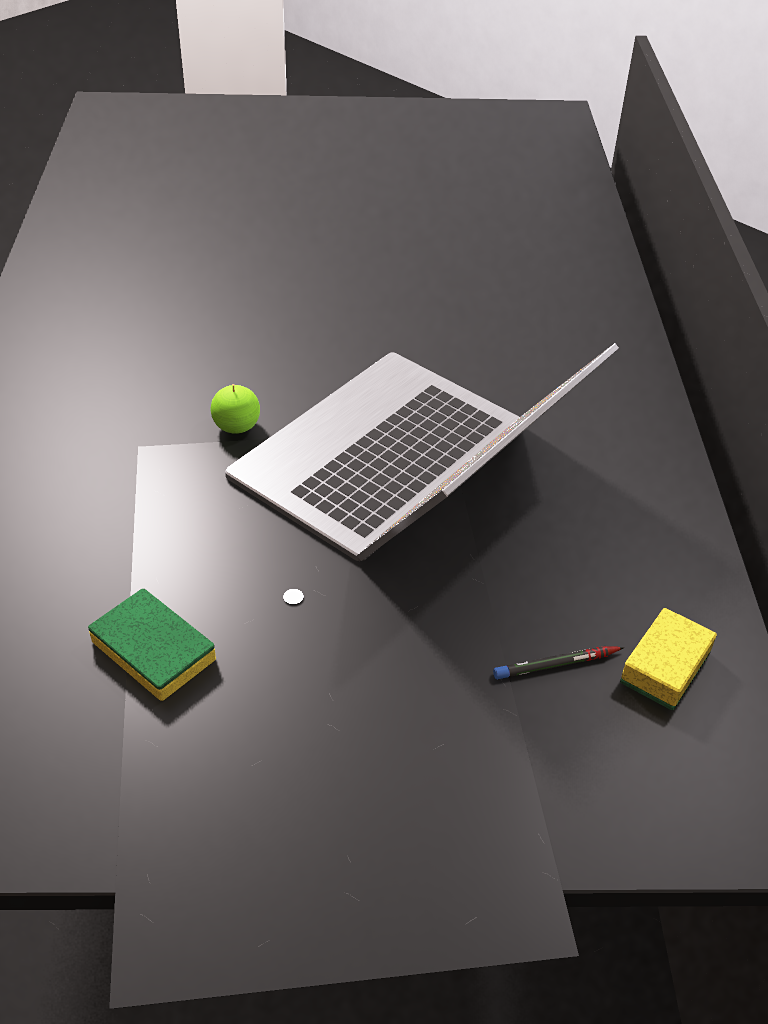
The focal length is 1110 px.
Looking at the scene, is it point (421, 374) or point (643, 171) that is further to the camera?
point (643, 171)

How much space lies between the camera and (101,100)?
2007mm

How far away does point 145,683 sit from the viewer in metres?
1.08

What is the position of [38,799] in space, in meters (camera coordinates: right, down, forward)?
(-0.310, 0.258, 0.996)

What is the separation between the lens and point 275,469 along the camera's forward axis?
4.258 feet

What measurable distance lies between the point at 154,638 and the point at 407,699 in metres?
0.26

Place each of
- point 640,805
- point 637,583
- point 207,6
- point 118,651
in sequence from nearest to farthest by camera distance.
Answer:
point 640,805, point 118,651, point 637,583, point 207,6

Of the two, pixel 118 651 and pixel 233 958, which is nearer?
pixel 233 958

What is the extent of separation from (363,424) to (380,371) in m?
0.11

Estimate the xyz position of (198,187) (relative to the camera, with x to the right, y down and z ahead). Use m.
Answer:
(-0.299, -0.523, 1.791)

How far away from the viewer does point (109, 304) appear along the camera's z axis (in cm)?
155.0

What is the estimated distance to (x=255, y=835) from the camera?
976 millimetres

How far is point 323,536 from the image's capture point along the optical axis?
48.35 inches

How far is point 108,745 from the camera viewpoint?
1.04 meters

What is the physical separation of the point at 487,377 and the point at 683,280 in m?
0.44

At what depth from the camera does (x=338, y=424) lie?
1359mm

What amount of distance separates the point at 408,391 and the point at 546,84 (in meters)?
2.60
